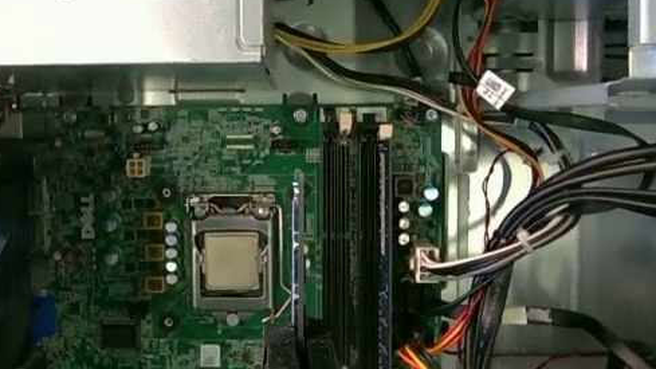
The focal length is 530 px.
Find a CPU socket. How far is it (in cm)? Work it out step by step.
Pixel: (235, 227)
Opposite edges: (234, 195), (234, 310)
Apparent size = 310 − 195 = 115 px
Real size ≈ 6.5 cm
Depth = focal length × real size / apparent size = 530 × 6.5 / 115 = 30.0 cm
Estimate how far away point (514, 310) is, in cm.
25.3
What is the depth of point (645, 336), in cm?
30.8
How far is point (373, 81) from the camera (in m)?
0.295
